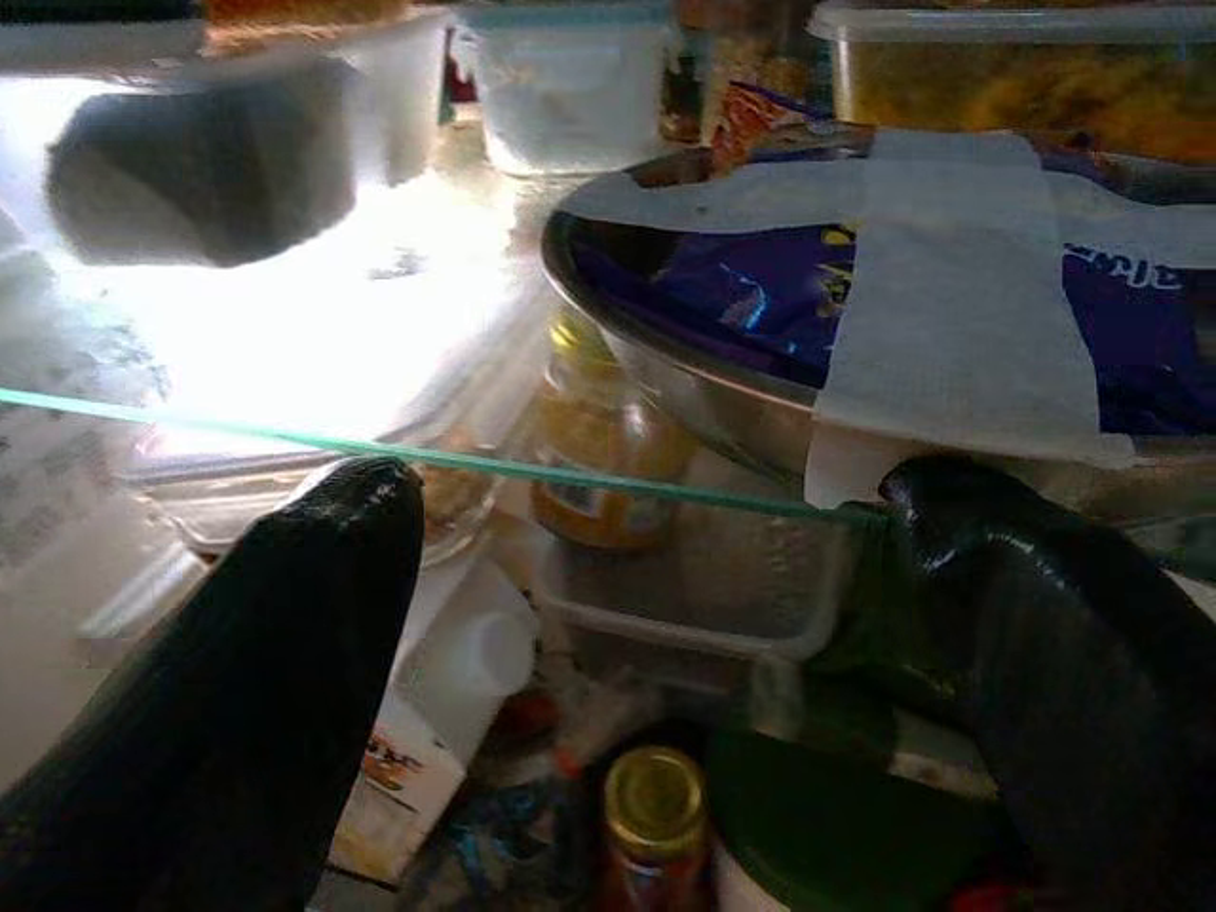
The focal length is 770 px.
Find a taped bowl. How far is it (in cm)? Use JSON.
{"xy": [893, 306], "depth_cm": 11.6}
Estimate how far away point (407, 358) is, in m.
0.256
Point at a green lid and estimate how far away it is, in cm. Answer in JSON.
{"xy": [836, 876], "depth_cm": 26.2}
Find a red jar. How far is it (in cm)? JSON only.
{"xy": [650, 836], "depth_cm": 26.0}
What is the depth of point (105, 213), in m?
0.218
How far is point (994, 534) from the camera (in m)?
0.076
